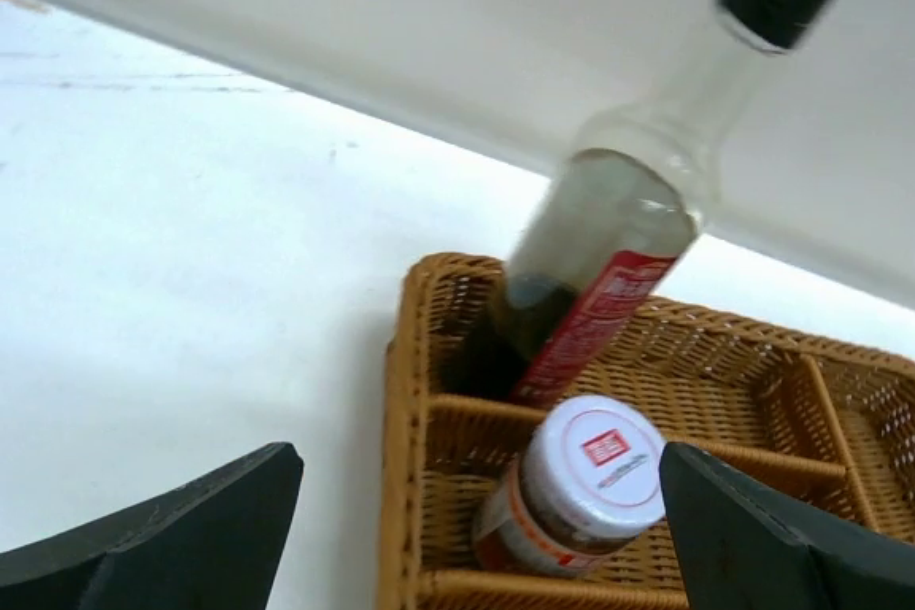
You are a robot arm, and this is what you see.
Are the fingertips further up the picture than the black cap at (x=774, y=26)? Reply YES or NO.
NO.
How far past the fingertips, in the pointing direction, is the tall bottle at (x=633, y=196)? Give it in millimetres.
120 mm.
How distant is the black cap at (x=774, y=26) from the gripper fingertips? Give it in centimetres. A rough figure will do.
16 cm.
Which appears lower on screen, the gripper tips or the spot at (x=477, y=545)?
The spot at (x=477, y=545).
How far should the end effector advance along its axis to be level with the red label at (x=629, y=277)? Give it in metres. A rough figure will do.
0.11 m.
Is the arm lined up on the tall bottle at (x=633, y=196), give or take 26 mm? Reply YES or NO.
NO.
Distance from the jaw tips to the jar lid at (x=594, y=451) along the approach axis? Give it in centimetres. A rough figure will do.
6 cm.
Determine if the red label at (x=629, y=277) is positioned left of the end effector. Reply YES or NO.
NO.
